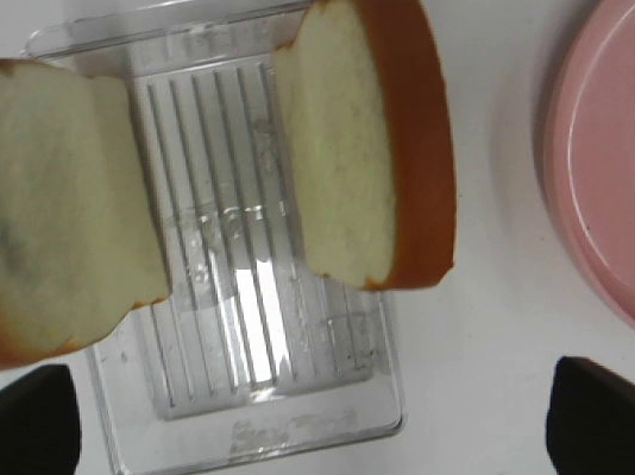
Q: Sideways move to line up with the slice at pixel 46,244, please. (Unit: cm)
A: Maybe 8.7 centimetres left.
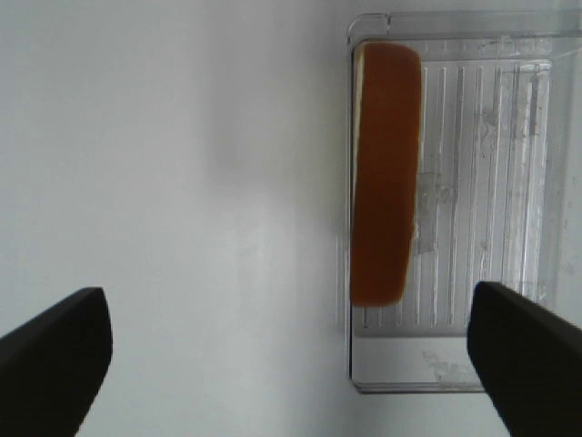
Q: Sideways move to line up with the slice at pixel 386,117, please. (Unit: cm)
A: Maybe 4.8 centimetres right.
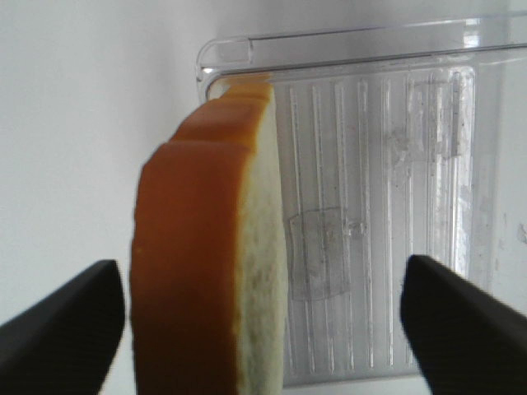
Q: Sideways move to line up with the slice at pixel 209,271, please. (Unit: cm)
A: Maybe 1.0 centimetres left.
